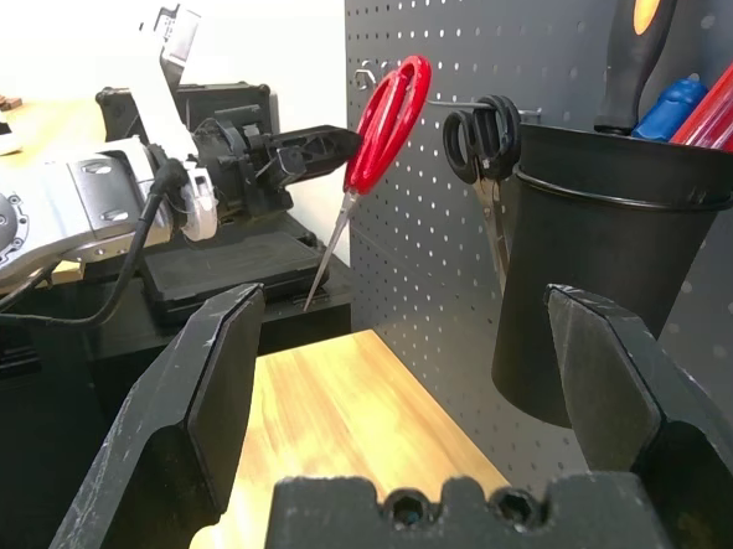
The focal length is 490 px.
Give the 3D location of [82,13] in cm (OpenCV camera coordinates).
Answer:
(-76.9, -70.9, 131.8)

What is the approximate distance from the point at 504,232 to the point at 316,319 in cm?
64.4

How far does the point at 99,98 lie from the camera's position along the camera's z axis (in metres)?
1.257

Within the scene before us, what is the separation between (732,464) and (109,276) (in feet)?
3.711

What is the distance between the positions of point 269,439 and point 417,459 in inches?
5.60

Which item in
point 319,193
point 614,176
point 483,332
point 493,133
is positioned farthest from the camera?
point 319,193

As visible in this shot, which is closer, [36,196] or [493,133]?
[36,196]

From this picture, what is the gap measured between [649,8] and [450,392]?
1.211 feet

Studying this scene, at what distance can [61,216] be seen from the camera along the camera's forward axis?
0.234 meters

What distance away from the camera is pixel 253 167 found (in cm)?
28.6

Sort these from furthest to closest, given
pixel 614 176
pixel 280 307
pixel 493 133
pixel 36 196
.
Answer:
pixel 280 307 → pixel 493 133 → pixel 36 196 → pixel 614 176

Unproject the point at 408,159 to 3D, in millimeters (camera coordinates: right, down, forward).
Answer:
(42, -115, 488)

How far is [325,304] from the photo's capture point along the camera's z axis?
96.5 cm

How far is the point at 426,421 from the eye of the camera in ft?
1.635

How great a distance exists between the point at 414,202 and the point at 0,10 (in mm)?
1445

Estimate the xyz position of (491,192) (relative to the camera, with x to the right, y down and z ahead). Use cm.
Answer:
(8.6, -5.6, 33.4)

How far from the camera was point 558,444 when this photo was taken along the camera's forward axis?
1.185 feet

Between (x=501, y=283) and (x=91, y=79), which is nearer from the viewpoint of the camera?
(x=501, y=283)

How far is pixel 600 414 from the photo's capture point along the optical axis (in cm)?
9.7

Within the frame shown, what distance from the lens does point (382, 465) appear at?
44.6 cm

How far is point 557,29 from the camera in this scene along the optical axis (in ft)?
0.969

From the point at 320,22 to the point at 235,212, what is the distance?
882 mm

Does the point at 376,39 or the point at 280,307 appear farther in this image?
the point at 280,307
